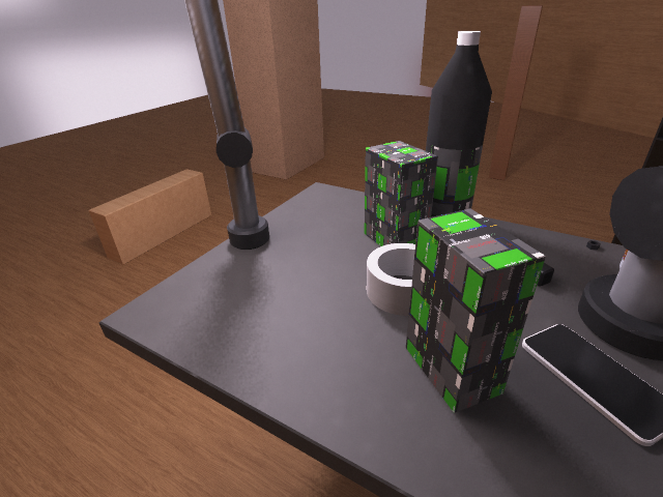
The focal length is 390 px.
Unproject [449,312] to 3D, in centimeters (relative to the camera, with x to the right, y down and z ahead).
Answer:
(10.8, 5.8, 36.0)

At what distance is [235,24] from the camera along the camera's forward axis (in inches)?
92.50

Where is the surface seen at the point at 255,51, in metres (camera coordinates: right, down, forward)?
(-0.460, -1.191, 2.368)

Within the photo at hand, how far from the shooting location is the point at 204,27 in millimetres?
500

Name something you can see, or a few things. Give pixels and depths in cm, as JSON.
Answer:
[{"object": "phone", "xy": [601, 382], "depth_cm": 40.8}, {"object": "box", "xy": [397, 192], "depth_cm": 57.6}, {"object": "bottle", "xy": [458, 125], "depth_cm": 58.1}]

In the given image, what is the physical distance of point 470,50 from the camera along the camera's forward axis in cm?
55.2

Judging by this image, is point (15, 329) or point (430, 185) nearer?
point (430, 185)

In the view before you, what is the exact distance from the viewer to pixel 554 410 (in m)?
0.392

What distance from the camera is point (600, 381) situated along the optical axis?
40.9cm

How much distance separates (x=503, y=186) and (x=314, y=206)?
2.087 metres

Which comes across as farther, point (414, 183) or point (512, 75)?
point (512, 75)

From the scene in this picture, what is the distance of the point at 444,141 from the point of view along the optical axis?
23.64 inches

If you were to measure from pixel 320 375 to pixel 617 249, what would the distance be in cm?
53.3

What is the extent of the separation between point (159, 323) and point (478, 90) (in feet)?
1.789

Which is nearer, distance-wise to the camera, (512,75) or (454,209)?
(454,209)

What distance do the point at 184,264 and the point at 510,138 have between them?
2062 mm

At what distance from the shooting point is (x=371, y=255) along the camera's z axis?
55.4cm

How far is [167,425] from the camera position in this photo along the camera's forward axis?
1.153 meters
